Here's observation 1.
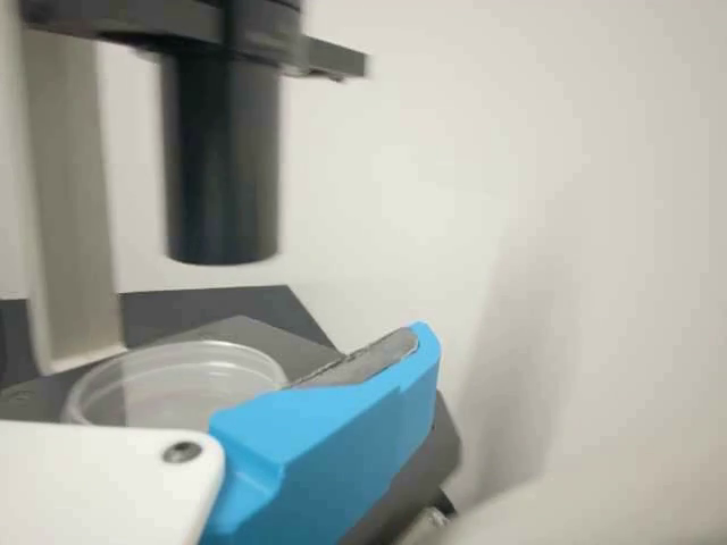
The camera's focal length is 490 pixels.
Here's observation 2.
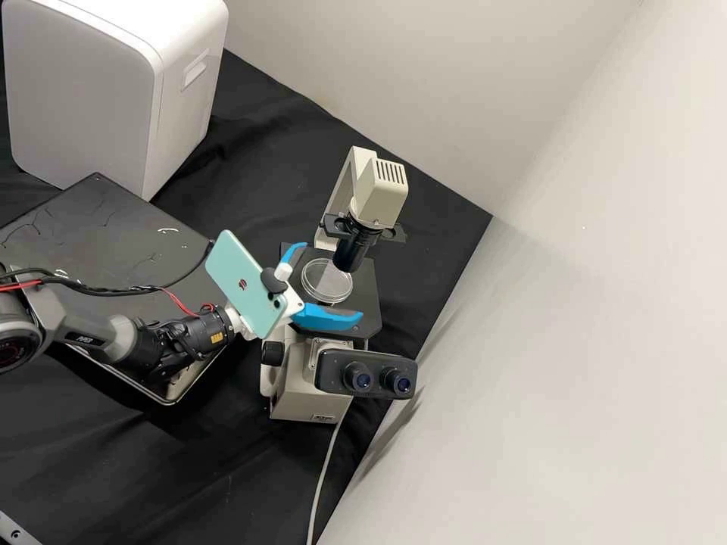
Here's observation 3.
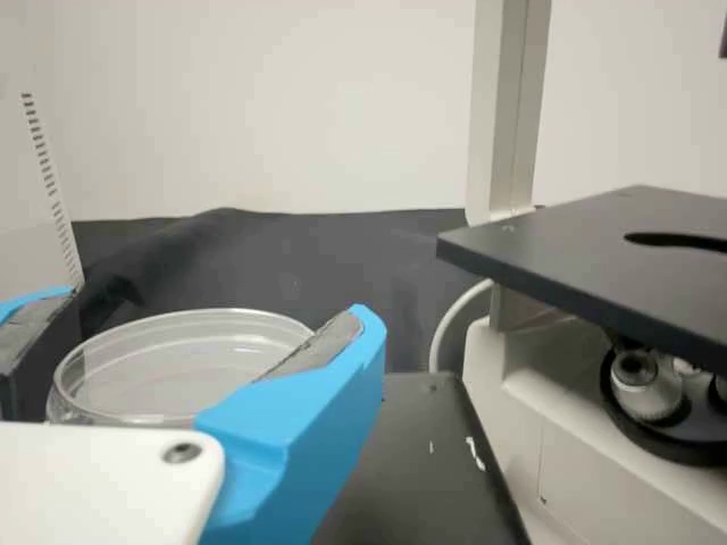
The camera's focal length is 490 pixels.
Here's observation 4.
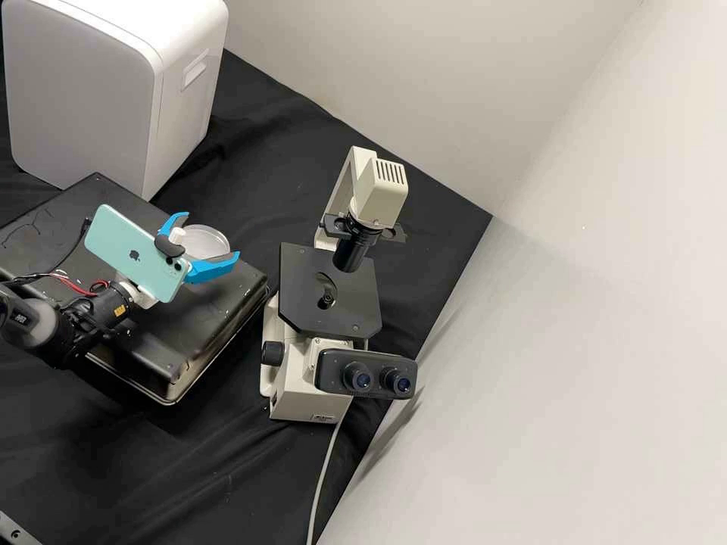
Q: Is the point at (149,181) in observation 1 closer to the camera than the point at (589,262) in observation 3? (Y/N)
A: N
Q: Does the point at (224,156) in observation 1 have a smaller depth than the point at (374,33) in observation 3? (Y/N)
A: Y
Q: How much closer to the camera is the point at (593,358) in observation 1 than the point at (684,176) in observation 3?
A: 629 mm
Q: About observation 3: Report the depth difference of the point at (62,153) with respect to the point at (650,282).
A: 858 mm
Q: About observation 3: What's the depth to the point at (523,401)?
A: 268 mm
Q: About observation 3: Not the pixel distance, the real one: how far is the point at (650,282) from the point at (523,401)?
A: 105 mm
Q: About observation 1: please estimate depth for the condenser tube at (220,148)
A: 175 mm
